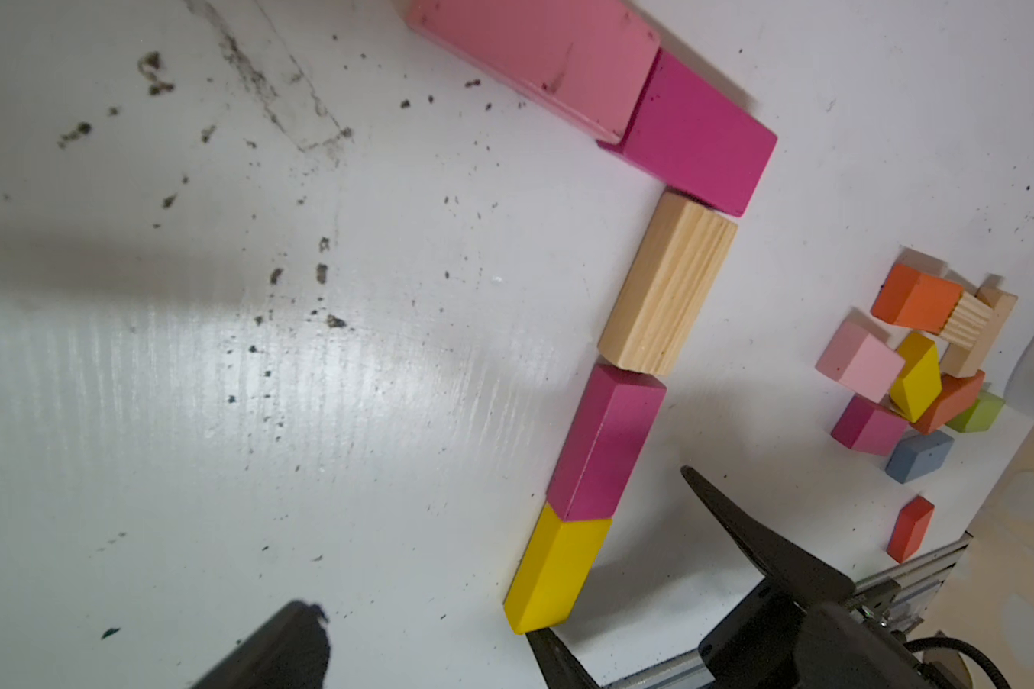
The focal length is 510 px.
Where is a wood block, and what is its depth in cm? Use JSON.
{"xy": [688, 235], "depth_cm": 17.4}
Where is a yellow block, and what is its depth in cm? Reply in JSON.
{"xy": [561, 553], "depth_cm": 21.5}
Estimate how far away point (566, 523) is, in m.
0.208
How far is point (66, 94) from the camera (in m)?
0.098
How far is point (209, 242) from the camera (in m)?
0.119
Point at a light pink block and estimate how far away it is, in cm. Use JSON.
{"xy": [861, 362], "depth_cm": 27.4}
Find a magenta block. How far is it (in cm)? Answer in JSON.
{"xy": [699, 143], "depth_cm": 15.9}
